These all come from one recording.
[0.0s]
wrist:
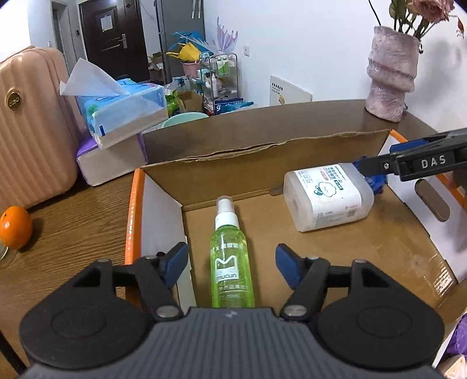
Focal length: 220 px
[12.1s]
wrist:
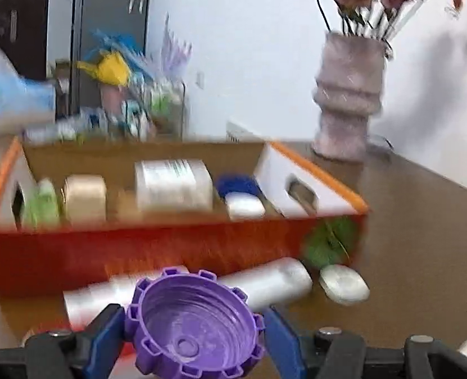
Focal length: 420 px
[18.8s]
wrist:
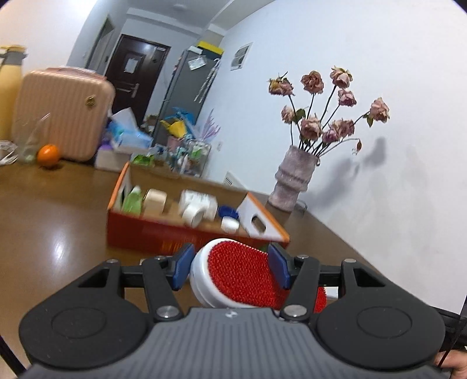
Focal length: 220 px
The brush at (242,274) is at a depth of 12.2 cm.
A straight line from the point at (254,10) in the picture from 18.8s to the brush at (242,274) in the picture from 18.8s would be 313.5 cm long.
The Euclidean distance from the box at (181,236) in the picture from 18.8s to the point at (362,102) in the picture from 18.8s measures 90.3 cm.
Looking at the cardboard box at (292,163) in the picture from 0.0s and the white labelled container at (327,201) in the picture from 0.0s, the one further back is the cardboard box.
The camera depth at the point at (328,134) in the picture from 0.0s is 35.9 cm.
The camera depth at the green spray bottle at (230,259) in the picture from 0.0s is 16.0 cm.
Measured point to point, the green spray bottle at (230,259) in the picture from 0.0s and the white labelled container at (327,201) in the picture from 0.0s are 10.0 cm apart.
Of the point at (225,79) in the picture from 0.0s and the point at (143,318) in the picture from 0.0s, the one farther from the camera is the point at (225,79) in the picture from 0.0s.
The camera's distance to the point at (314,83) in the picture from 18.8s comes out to 55.2 cm.
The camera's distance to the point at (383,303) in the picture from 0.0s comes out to 5.3 cm.
